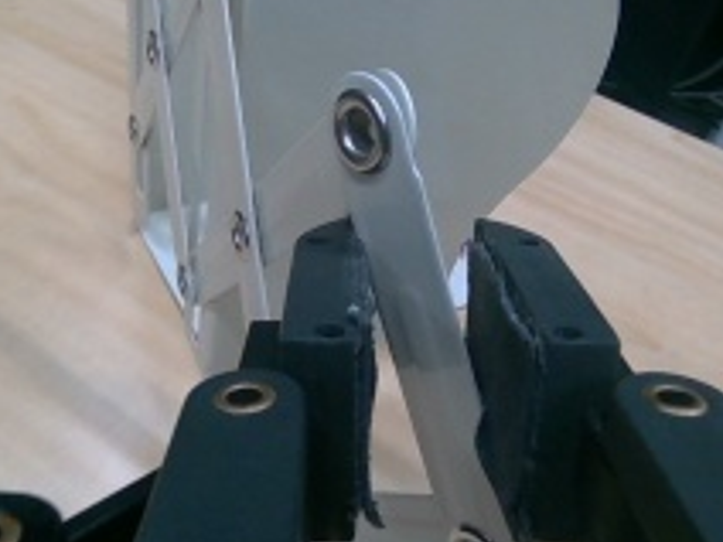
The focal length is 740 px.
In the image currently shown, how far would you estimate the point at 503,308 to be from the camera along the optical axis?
0.285 feet

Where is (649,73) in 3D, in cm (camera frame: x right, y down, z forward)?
(59.9, -41.2, 153.5)

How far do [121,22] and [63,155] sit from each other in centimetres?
12.1

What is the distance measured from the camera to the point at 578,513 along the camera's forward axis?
81 millimetres

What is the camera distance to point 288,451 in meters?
0.064

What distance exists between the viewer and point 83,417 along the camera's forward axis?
0.219m

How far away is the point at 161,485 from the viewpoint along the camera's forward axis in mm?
60

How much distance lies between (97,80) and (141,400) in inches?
7.36

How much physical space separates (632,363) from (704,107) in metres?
1.688

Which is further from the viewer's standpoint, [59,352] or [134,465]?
[59,352]

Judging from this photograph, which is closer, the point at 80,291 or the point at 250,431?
the point at 250,431

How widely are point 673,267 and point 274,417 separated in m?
0.293

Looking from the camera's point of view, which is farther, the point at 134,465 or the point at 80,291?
the point at 80,291

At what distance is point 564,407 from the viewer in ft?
0.255

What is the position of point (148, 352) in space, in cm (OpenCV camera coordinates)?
(-6.9, 2.6, 24.0)

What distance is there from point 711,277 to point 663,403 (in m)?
0.280

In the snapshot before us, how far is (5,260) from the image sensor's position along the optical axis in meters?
0.258

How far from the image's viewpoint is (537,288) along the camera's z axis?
0.087 metres

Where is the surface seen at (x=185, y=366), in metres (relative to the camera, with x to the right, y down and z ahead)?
(-0.057, 0.031, 0.239)

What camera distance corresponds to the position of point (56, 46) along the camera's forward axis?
36.3cm

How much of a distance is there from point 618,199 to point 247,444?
322 mm

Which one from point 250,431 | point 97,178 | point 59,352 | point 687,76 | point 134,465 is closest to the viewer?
point 250,431

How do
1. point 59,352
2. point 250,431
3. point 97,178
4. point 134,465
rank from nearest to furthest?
point 250,431 < point 134,465 < point 59,352 < point 97,178
